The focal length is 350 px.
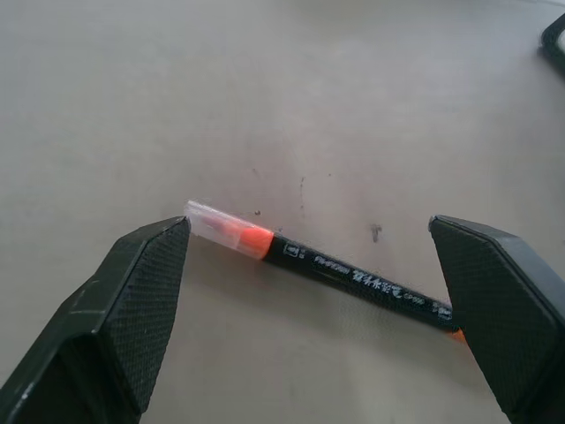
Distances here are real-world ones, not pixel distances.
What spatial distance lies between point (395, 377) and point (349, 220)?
0.193 ft

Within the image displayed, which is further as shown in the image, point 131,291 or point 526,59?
point 526,59

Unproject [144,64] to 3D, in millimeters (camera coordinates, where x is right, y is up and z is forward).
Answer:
(-61, 66, 154)

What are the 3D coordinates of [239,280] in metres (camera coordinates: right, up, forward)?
(-0.015, -0.024, 0.122)

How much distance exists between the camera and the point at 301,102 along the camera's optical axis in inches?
6.60

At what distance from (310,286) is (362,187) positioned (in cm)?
5.0

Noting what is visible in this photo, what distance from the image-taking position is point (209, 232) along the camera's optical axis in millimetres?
120

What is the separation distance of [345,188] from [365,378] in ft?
0.240

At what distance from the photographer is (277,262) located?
0.401 ft

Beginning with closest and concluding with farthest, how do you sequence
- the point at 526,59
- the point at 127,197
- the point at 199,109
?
1. the point at 127,197
2. the point at 199,109
3. the point at 526,59

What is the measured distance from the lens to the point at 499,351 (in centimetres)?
6.7

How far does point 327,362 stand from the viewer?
0.116m

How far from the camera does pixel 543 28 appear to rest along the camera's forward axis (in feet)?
0.893

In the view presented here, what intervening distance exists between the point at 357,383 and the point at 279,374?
0.027m

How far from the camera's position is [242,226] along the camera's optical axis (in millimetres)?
122

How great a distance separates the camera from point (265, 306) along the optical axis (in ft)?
0.391

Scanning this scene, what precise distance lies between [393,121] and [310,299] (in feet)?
0.340

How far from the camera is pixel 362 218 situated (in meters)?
0.141

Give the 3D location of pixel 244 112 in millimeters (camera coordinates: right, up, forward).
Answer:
(-17, 45, 156)

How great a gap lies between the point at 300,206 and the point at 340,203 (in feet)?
0.057

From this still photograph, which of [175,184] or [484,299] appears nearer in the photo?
[484,299]

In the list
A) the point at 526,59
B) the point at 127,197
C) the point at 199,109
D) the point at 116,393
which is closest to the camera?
the point at 116,393

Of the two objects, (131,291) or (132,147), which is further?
(132,147)
